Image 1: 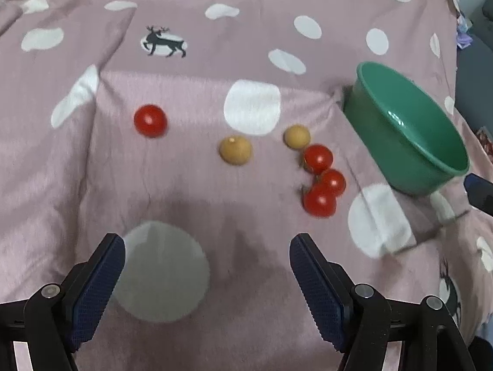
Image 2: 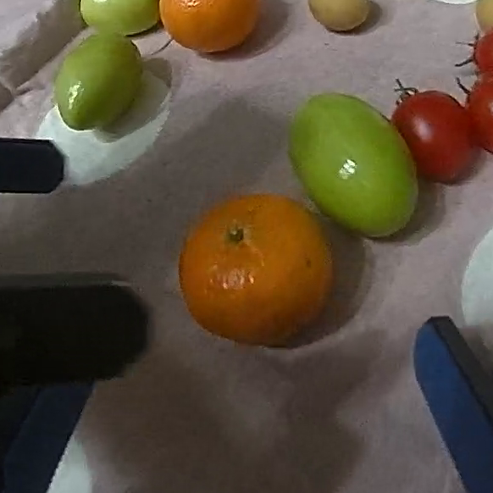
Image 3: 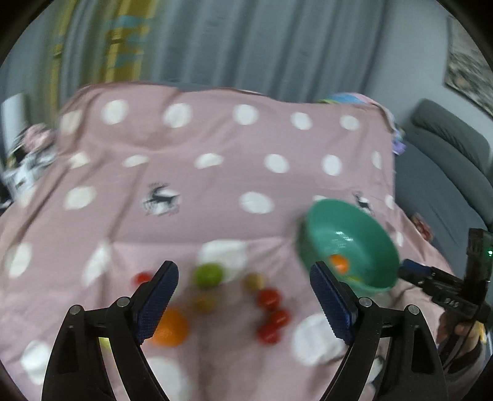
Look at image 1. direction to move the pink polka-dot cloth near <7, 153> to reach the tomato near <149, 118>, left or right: right
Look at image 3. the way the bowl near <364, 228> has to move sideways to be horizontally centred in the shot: left.
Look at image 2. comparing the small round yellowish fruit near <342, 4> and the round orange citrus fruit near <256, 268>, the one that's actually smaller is the small round yellowish fruit.
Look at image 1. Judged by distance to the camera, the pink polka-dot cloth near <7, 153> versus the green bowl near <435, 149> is closer.
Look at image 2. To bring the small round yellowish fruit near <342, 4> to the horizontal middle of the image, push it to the left.
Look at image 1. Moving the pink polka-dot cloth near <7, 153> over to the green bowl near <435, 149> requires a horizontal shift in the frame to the right.
